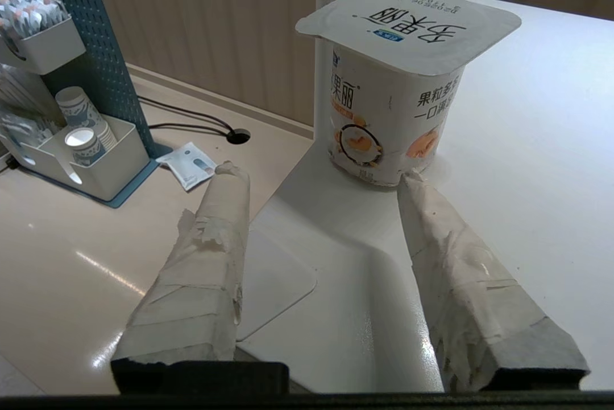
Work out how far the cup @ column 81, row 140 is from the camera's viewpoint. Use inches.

Looks like 27.4 in.

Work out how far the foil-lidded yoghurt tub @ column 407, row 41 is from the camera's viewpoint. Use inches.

Looks like 5.0 in.

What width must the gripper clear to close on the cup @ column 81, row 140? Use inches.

Best guess: 2.1 in.

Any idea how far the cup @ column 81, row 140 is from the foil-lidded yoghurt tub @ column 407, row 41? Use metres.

It comes to 0.726 m.

